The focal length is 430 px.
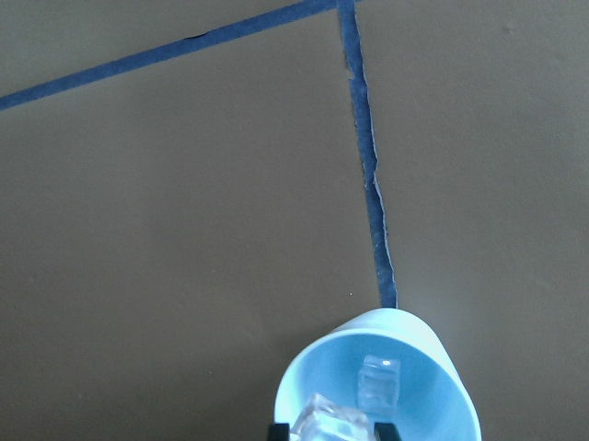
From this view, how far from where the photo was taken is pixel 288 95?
252 millimetres

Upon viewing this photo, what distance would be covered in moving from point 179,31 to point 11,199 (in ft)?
0.595

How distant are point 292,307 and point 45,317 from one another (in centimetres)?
19.2

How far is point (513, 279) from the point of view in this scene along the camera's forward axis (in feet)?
0.720

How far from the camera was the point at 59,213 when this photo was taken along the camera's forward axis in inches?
12.05

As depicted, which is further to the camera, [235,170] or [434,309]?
[235,170]

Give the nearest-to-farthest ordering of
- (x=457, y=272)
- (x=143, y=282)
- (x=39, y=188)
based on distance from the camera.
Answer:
(x=457, y=272) < (x=143, y=282) < (x=39, y=188)

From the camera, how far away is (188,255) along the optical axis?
0.905 ft

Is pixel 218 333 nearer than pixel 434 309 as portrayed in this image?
No

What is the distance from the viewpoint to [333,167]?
0.806 feet

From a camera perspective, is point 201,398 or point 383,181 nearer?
point 383,181

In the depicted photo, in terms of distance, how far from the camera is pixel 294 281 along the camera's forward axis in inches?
10.02

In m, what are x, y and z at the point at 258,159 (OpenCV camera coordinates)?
(-0.023, -0.036, 0.259)

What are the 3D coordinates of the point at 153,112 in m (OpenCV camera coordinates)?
(-0.094, -0.070, 0.280)

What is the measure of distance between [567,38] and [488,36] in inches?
1.44

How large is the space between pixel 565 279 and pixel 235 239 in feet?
0.596

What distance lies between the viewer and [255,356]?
0.264 m

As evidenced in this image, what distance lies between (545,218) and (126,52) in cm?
27.3

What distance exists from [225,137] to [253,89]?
0.034 metres

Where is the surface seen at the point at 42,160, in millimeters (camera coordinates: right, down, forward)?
(-184, -43, 309)

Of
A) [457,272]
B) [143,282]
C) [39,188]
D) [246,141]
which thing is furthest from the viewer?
[39,188]

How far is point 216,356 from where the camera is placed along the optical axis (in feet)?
0.891

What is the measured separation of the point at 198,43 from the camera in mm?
269
